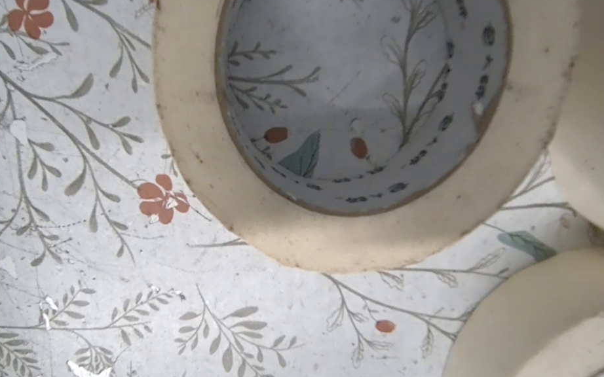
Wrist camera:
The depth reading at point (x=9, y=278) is 16.6 cm.
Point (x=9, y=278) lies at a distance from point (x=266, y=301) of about 10.6 cm.
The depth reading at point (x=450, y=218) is 14.2 cm.
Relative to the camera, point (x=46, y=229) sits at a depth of 16.3 cm.
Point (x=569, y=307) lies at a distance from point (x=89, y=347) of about 18.5 cm.
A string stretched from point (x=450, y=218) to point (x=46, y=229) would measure 14.8 cm.
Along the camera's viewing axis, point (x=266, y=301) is 18.1 cm out.
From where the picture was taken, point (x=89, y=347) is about 17.7 cm away.
